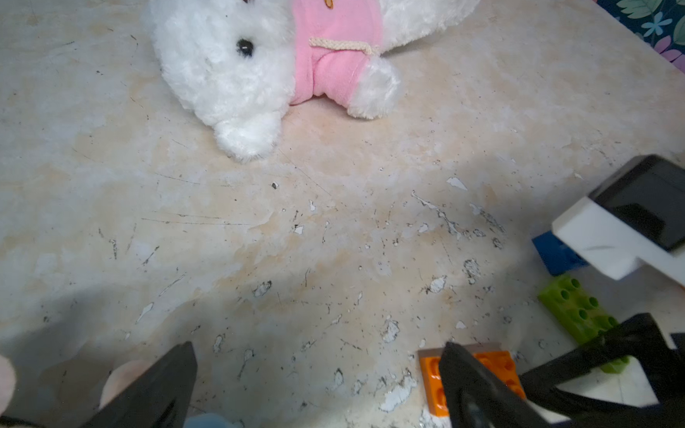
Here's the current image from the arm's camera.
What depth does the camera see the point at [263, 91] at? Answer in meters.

The depth of the point at [263, 91] is 0.208 m.

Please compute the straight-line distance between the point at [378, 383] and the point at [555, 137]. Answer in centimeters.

The real-world distance between the point at [378, 383] and the point at [555, 137] is approximately 33.2 cm.

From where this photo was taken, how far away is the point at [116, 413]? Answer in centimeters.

The point at [116, 413] sits 5.9 cm from the camera.

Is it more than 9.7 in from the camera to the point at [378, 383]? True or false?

False

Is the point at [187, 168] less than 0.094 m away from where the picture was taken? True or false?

False

